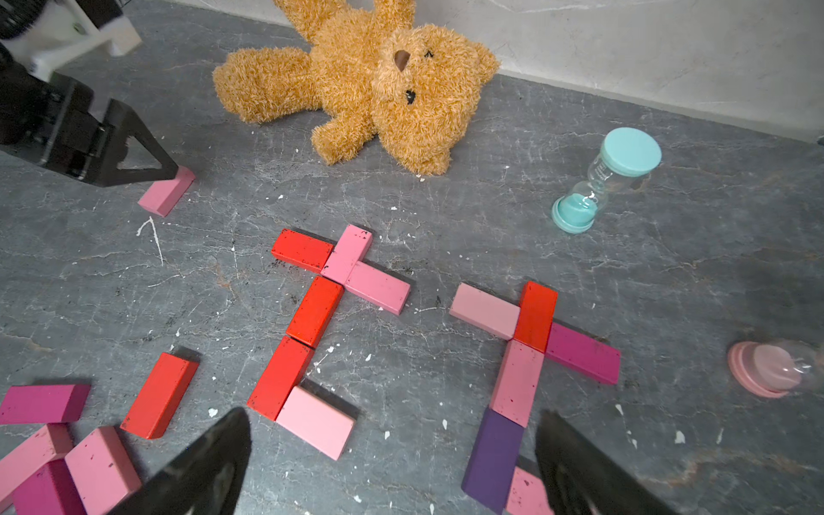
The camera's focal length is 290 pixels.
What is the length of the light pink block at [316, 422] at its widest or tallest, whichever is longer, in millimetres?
59

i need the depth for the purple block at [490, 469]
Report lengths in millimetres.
223

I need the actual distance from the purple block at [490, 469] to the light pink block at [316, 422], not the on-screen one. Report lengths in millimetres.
143

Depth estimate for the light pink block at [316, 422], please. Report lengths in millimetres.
239

